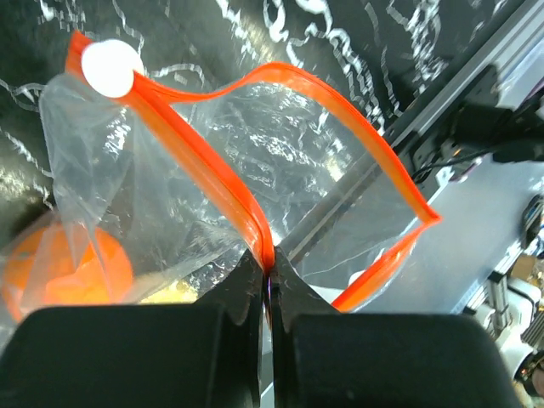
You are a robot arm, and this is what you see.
Does the point at 337,48 lie beyond 20 inches of the camera? Answer yes or no.
no
Give me the range from the camera to the point at 15,106. I need it in inches.
Looks like 8.3 inches.
How far into the scene is the point at 482,376, counting from the camera (inches)?
Close to 1.2 inches.
How far off is the point at 240,33 from whoever took this picture (inches)?
Estimated at 10.7 inches.
Can you tell me which is farther away, the point at 408,302 or the point at 35,350?
The point at 408,302 is more distant.
Tell me if the point at 13,201 is nearer to the camera than 14 inches. Answer yes or no.
yes
The point at 240,33 is how far from the point at 15,106 (inches)?
Straight line: 6.8 inches.
